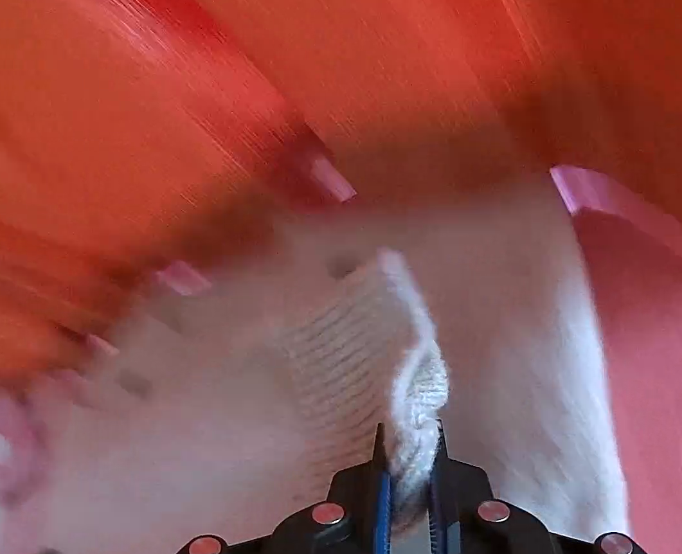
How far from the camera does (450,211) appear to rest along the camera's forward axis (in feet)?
0.61

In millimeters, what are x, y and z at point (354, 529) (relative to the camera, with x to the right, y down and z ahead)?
(1, 50, 68)

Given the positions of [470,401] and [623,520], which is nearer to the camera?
[623,520]

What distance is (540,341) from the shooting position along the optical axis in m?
0.12

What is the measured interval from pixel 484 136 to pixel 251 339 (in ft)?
0.51

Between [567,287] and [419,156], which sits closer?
[567,287]

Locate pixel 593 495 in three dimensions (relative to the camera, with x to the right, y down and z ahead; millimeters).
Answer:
(68, 59, 81)

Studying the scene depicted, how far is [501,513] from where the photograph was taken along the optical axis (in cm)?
6.3

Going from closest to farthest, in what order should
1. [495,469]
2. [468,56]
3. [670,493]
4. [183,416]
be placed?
[670,493] → [495,469] → [468,56] → [183,416]

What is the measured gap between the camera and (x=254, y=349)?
0.20 meters

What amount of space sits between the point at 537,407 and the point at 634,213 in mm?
94

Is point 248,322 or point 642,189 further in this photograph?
point 248,322

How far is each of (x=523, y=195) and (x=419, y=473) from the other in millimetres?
135

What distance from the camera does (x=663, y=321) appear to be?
0.321 feet

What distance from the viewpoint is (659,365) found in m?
0.09

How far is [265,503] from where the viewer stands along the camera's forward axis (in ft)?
0.46

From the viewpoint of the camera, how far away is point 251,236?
280 millimetres

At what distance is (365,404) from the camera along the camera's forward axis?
135 millimetres

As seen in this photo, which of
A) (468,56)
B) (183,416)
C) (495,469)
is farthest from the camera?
(183,416)

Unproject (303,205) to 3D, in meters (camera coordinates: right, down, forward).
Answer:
(-0.025, -0.047, 0.259)

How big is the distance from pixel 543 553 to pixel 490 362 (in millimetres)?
80

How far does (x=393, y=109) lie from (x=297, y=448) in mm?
155

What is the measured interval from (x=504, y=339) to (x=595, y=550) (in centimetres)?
8.4
